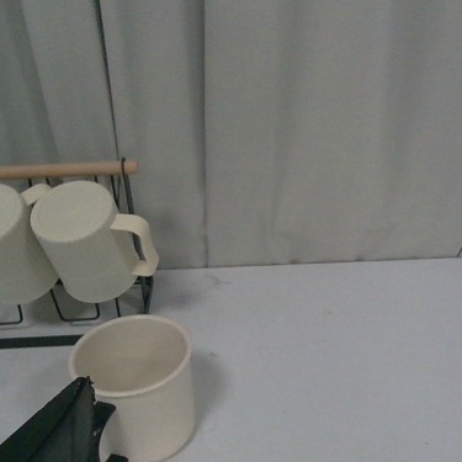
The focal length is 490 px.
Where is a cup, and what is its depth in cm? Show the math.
Pixel: (133, 356)
Opposite edges: (113, 320), (174, 454)
Apparent size = sqrt((174 - 113)**2 + (454 - 320)**2) = 147 px
True size ~ 12.0 cm
Distance = focal length * true size / apparent size = 490 * 12.0 / 147 = 40.0 cm
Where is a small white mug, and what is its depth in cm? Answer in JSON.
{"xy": [79, 227], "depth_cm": 42.2}
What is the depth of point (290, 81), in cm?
49.8
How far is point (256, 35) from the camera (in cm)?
46.6
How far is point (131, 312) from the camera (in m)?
0.557
